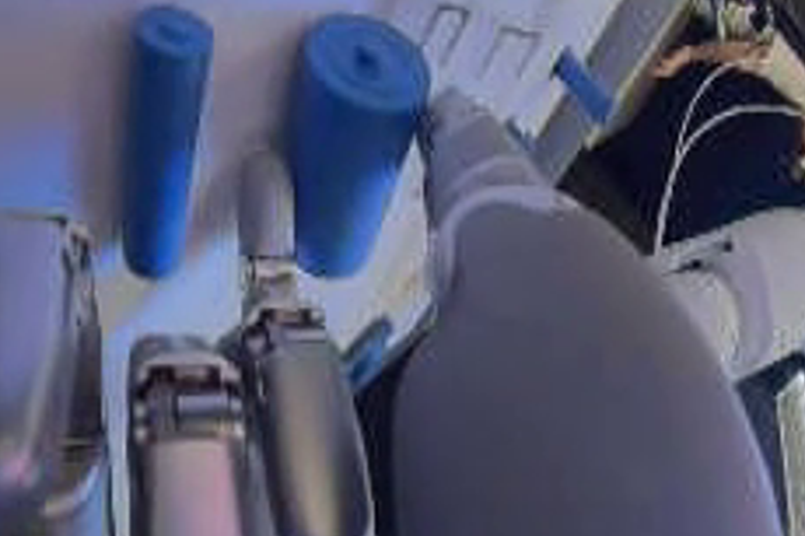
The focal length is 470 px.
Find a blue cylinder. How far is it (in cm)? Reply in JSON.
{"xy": [362, 89], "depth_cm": 11.0}
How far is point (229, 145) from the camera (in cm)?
11.9
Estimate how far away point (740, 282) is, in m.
0.331
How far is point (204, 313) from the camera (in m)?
0.159
